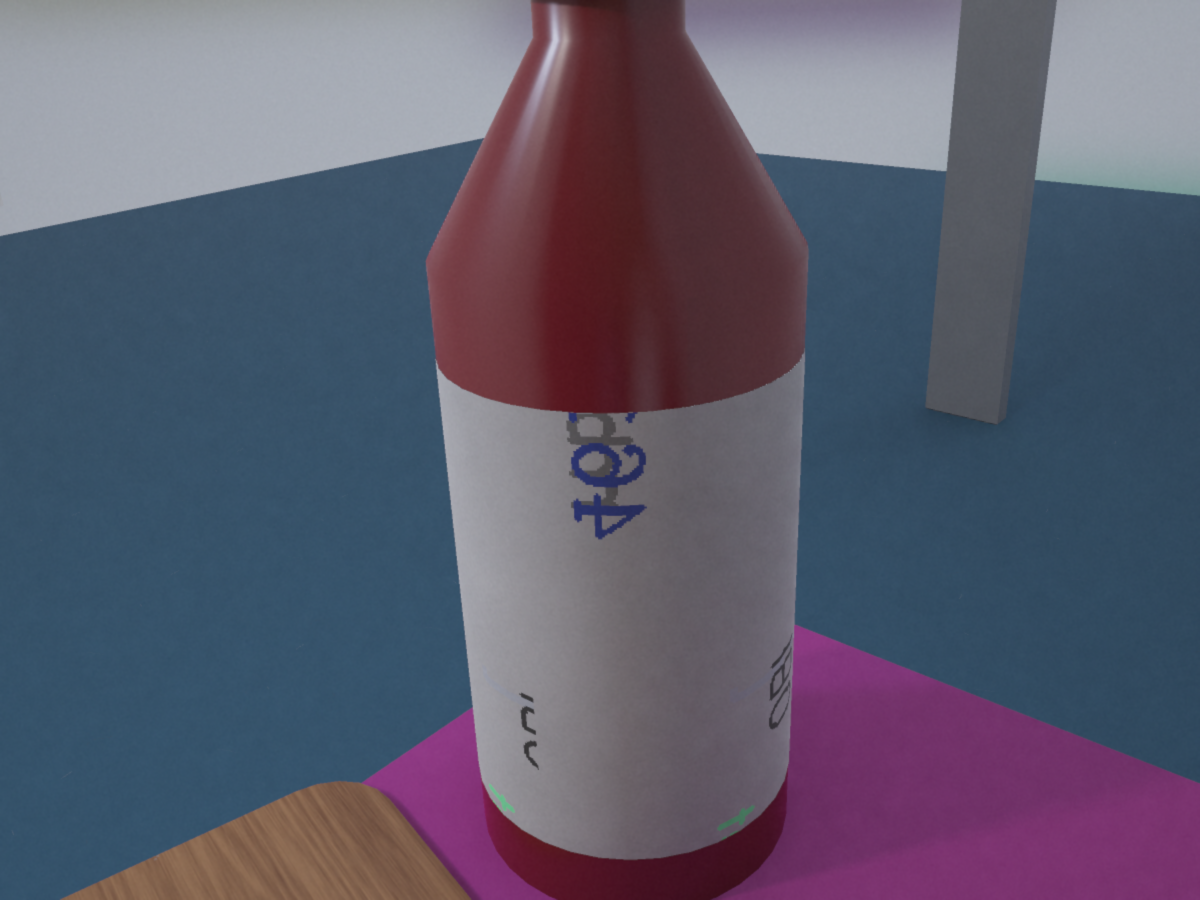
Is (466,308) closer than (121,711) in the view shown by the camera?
Yes

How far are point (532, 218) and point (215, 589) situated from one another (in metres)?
1.662

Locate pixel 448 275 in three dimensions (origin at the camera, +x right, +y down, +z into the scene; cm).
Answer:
(-2.6, -2.9, 18.6)

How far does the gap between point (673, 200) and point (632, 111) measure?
0.61 inches

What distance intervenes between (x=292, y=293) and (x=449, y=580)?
1.766m

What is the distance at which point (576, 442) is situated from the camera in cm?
18.2

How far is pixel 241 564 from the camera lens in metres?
1.779

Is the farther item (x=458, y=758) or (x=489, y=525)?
(x=458, y=758)

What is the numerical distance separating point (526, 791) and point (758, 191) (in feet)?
0.409

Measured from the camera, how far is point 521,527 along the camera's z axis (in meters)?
0.194

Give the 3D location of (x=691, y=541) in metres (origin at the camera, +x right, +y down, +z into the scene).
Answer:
(0.016, 0.016, 0.191)

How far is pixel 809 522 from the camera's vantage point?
1831mm

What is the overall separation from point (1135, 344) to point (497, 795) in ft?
8.688

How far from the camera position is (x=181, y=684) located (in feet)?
4.885

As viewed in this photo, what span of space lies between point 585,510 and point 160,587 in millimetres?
1693

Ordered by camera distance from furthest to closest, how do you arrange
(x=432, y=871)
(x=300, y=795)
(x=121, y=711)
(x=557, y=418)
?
(x=121, y=711) → (x=300, y=795) → (x=432, y=871) → (x=557, y=418)

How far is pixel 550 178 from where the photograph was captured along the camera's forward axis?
17.6 centimetres

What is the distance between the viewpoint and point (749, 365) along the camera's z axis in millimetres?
183

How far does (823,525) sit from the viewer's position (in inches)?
71.66

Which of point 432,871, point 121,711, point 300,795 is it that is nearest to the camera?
point 432,871

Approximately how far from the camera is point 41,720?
143.0 centimetres

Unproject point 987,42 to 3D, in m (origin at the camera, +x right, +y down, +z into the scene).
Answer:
(0.674, -0.709, 1.922)
